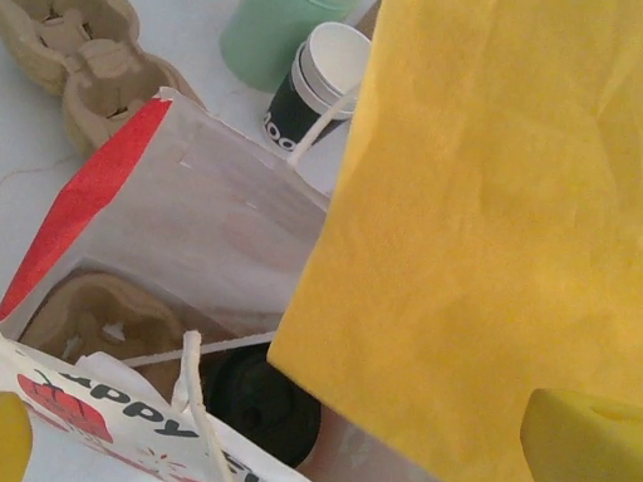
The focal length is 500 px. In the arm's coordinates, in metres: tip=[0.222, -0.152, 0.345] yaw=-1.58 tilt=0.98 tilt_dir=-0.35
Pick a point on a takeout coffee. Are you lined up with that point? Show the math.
Takeout coffee: at (319, 82)
Where the gripper would land if lowered straight down: (145, 442)
Error right in the picture ≈ 0.147 m
Error up in the picture ≈ 0.303 m
Picture right, in the arm's axes = (cos(yaw), sin(yaw)) = (cos(-1.58), sin(-1.58)) = (-0.009, -1.000)
Picture up, in the arm's axes = (-sin(yaw), cos(yaw)) = (1.000, -0.009)
Move = error right × picture right + error up × picture up = 0.147 × (-0.009, -1.000) + 0.303 × (1.000, -0.009) = (0.302, -0.150) m
Goal = tip + move = (0.222, -0.152) + (0.302, -0.150) = (0.524, -0.302) m
Length of the move = √(0.302² + (-0.150)²) = 0.337 m
Lined up (within 0.02 m)? 0.337 ≥ 0.02, so no
